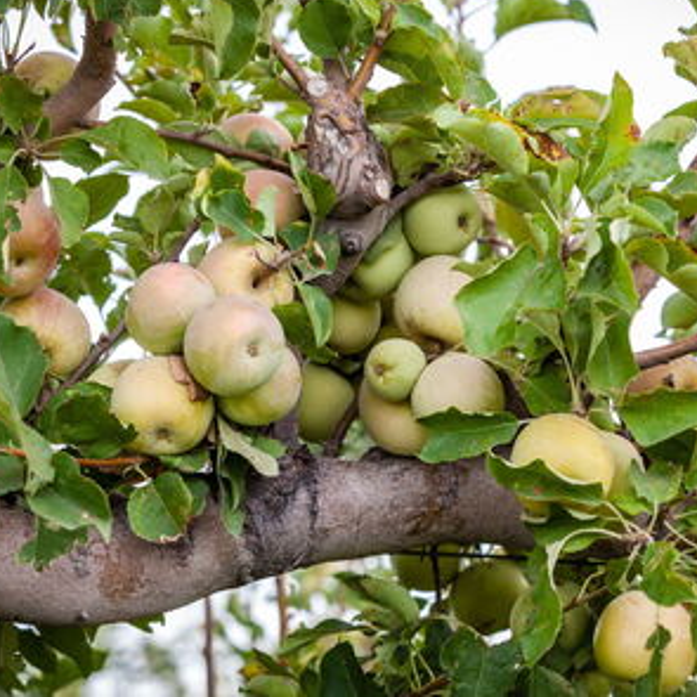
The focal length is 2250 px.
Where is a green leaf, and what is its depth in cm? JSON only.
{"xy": [676, 414], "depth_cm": 153.6}
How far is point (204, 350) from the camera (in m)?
1.525
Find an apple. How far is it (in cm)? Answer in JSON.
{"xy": [22, 249], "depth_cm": 161.7}
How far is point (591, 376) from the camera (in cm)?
153.7
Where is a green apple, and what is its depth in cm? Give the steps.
Pixel: (235, 346)
Opposite edges: (194, 376), (275, 315)
Size in the image = sqrt((275 - 194)^2 + (376 - 315)^2) = 101 px
Real size: about 6.8 cm
Distance = focal length * real size / size in the image = 2250 * 6.8 / 101 = 151.5 cm
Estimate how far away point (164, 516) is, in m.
1.516
